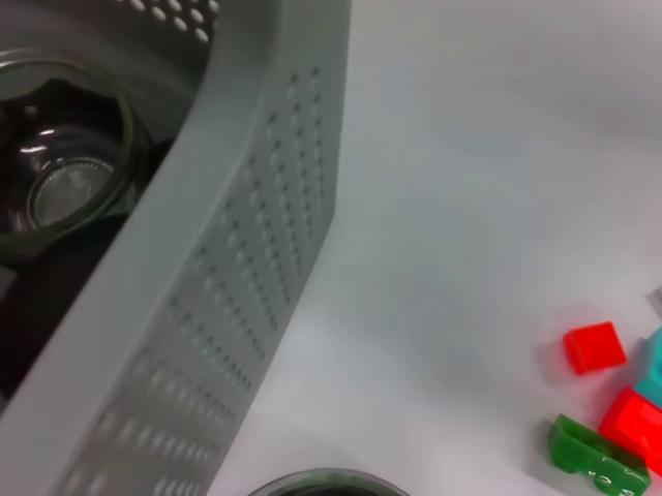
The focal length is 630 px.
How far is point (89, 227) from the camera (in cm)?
20.6
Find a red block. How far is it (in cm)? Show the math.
Position in the image: (594, 348)
Edges: (589, 326), (599, 368)
Size in pixels = √((599 − 589)² + (368 − 326)²) = 43 px
Actual size ≈ 1.5 cm
Distance from the camera = focal length × actual size ÷ size in pixels = 630 × 1.5 ÷ 43 = 22.0 cm
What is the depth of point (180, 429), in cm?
14.9
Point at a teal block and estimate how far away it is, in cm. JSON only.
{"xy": [649, 386], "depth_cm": 21.3}
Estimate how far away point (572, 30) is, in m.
0.29
